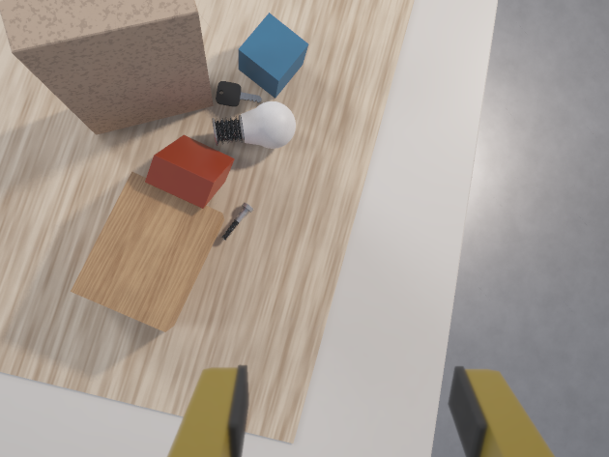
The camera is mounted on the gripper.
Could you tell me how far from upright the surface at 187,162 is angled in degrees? 32°
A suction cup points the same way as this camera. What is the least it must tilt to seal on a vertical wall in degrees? 81°
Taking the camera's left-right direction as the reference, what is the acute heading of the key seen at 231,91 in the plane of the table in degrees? 8°
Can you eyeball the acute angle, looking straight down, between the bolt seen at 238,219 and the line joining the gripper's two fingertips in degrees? 54°
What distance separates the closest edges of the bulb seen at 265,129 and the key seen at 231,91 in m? 0.014 meters
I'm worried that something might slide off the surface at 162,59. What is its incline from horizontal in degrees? 90°
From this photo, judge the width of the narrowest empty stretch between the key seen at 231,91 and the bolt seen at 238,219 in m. 0.093 meters
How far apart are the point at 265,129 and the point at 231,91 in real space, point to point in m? 0.066 meters
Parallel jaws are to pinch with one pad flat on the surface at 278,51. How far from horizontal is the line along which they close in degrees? 90°
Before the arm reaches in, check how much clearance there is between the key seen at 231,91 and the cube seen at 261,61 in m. 0.008 meters
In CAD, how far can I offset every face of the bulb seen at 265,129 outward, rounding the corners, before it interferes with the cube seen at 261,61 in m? 0.012 meters
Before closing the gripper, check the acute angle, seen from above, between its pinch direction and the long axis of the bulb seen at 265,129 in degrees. 10°
